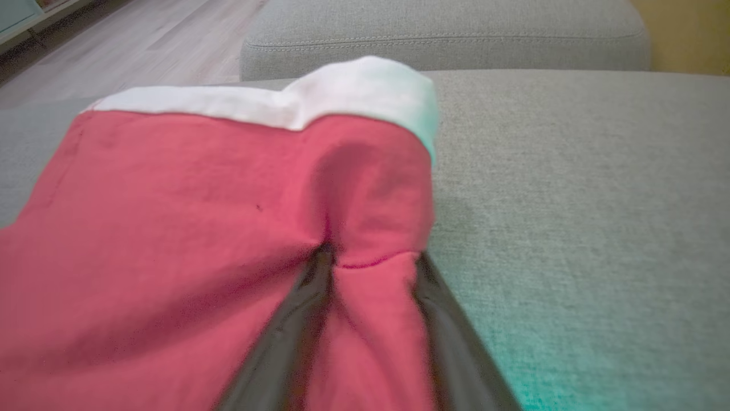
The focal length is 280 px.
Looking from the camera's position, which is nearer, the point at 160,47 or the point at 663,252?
the point at 663,252

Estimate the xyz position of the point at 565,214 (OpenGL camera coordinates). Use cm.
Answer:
(8.1, 0.5, -11.3)

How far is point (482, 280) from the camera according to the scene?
0.10 metres

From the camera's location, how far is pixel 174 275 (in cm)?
8.5

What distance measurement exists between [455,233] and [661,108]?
0.556 ft

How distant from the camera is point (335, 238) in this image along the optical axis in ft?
0.31

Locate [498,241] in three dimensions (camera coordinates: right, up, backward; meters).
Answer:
(0.051, -0.005, -0.107)

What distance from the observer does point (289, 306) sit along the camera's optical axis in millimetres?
80

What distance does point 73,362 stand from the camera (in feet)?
0.25

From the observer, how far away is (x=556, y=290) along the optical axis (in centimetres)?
9.4

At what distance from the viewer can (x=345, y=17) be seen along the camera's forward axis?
1.149 feet

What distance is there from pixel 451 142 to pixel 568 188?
0.06 m

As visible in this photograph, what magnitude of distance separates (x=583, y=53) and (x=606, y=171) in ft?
1.02

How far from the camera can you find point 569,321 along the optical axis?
8.8 centimetres

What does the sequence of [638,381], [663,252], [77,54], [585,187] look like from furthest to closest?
[77,54] > [585,187] > [663,252] > [638,381]

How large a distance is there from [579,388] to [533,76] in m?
0.20

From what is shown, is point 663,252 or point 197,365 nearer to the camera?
point 197,365

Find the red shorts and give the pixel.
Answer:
(373, 296)
